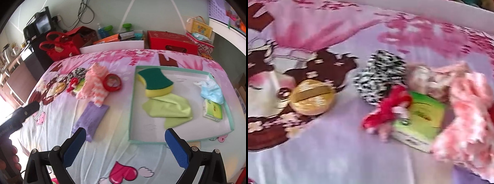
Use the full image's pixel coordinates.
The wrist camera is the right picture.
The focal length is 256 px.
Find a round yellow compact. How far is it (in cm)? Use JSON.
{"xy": [312, 97], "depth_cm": 28.2}
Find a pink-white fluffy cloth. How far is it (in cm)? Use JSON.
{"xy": [471, 126], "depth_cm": 22.5}
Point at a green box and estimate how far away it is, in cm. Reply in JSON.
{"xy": [419, 120], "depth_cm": 26.8}
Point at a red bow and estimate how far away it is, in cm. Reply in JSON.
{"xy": [388, 109], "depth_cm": 25.9}
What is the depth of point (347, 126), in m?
0.279
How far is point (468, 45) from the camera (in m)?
0.434
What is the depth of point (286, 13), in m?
0.439
